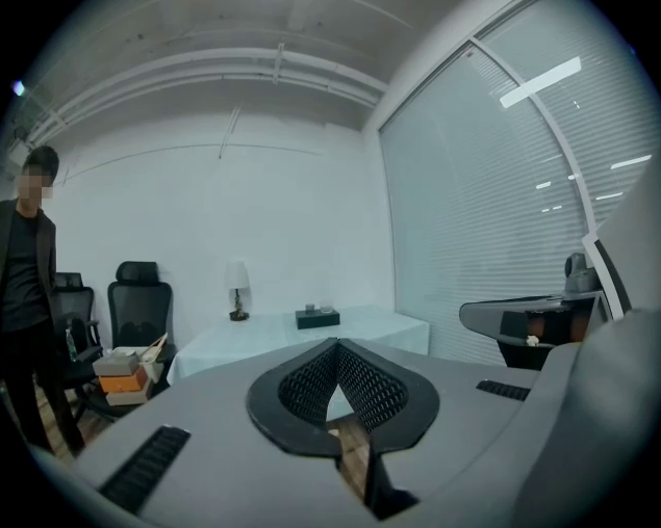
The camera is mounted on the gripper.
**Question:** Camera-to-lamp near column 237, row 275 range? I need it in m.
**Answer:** I'd say 0.903 m.

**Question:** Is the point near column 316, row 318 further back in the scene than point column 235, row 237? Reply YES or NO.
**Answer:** NO

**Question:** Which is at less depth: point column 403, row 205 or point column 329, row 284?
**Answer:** Point column 403, row 205 is closer.

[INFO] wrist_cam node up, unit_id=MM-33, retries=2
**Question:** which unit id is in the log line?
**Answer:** MM-33

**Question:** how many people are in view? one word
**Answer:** one

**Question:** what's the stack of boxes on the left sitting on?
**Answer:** a black office chair

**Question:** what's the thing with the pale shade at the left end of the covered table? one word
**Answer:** lamp

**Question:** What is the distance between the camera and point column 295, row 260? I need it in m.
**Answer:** Estimated at 1.158 m.

